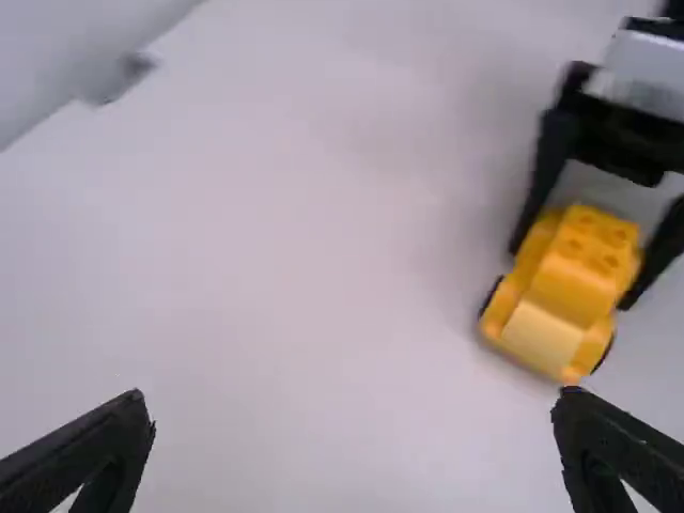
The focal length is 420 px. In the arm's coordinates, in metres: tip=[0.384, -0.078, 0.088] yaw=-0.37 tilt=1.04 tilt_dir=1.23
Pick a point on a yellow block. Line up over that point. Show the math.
Yellow block: at (547, 315)
Going straight down, the gripper lands at: (366, 474)
Error right in the picture ≈ 0.087 m
Error up in the picture ≈ 0.063 m
Picture right, in the arm's axes = (cos(yaw), sin(yaw)) = (cos(-0.37), sin(-0.37)) = (0.932, -0.362)
Picture up, in the arm's axes = (-sin(yaw), cos(yaw)) = (0.362, 0.932)
Move = error right × picture right + error up × picture up = 0.087 × (0.932, -0.362) + 0.063 × (0.362, 0.932) = (0.104, 0.027) m
Target = tip + move = (0.384, -0.078) + (0.104, 0.027) = (0.488, -0.051) m
Distance to move = √(0.104² + 0.027²) = 0.107 m
Lined up before moving (within 0.02 m)? 0.107 ≥ 0.02, so no
